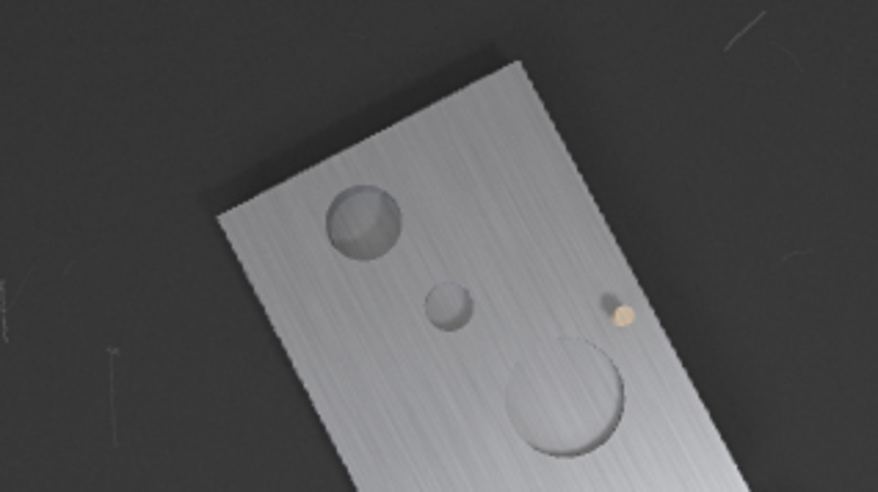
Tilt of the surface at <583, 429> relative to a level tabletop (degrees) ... 1 deg
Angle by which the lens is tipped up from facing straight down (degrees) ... 6 deg
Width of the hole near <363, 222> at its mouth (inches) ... 1 in
